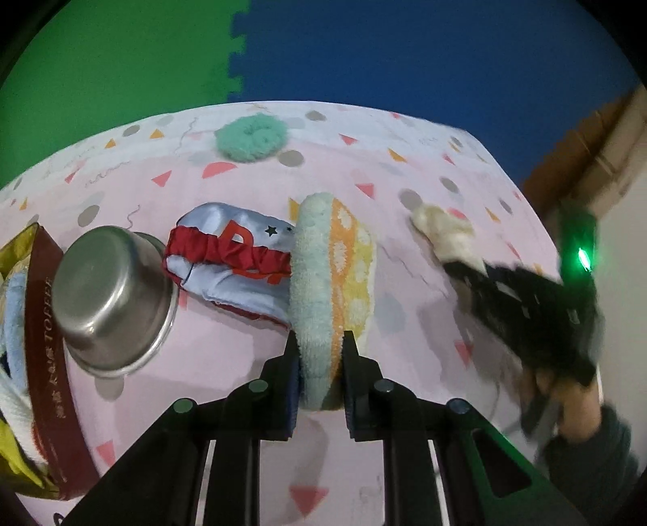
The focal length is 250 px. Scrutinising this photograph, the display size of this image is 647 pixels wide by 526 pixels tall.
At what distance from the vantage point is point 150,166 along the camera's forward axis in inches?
8.74

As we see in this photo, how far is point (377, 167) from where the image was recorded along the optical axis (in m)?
0.289

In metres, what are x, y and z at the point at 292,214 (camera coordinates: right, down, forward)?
(-0.026, -0.056, 0.223)

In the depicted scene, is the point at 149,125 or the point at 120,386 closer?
the point at 120,386

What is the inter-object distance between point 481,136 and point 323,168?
53.1cm

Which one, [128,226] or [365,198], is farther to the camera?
[365,198]

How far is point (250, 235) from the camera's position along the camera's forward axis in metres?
0.147

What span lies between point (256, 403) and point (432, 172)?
1.193 ft

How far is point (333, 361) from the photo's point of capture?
0.098 metres

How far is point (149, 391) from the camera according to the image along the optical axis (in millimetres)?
127

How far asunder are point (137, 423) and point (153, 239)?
149mm

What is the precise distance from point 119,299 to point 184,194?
13.4cm

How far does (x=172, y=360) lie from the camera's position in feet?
0.467

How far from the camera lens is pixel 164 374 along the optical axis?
13.6 cm

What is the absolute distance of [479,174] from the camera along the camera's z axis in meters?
0.368

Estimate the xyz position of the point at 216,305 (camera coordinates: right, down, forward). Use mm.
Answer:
(-75, 22, 167)

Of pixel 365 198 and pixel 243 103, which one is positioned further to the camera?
pixel 243 103

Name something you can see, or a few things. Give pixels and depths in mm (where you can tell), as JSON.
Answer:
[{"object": "folded towel", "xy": [324, 283], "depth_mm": 109}, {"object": "fluffy teal scrunchie", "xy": [251, 138], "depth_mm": 239}, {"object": "satin pouch", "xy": [227, 255], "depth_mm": 137}, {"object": "steel bowl", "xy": [109, 300], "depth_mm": 113}, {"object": "pink patterned tablecloth", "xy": [425, 283], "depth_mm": 214}, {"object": "dark red toffee box", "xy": [45, 364]}]
